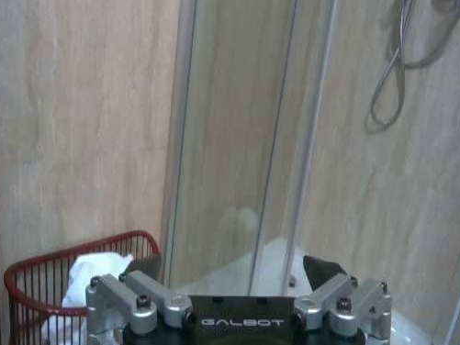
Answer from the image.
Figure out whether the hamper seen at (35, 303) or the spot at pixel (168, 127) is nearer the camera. The hamper seen at (35, 303) is closer to the camera.
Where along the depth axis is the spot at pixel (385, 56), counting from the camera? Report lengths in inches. It's 53.2 in away.
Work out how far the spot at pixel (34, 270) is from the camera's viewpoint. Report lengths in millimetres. I'd estimate 825 mm.
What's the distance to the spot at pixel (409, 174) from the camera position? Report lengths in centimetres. Maybe 132.0 cm.
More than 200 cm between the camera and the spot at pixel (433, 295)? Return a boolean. false
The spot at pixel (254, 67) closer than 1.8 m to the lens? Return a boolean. true
